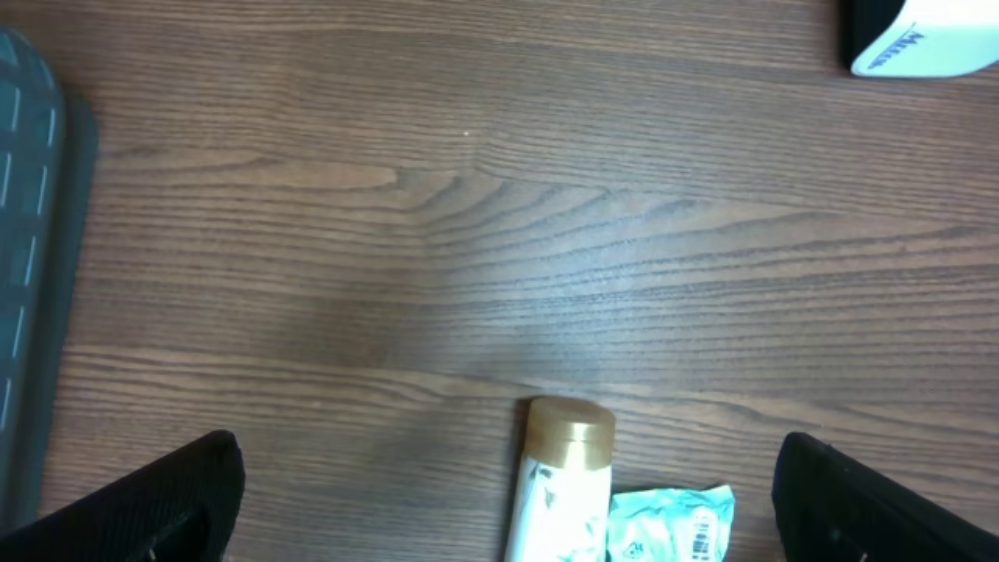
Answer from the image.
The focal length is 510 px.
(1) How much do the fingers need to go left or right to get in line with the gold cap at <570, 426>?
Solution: right by 1.4 in
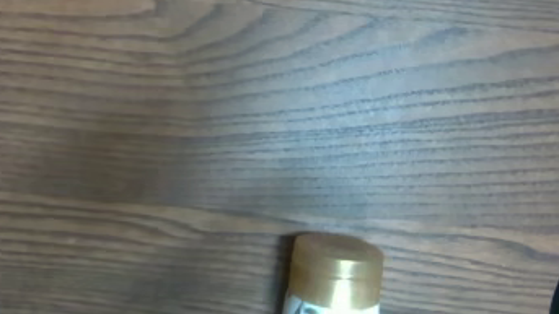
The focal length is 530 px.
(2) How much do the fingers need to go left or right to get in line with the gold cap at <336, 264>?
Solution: right by 1.4 in
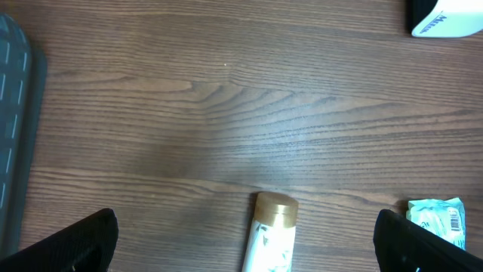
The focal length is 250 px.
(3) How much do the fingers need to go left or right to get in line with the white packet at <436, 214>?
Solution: right by 9.2 in
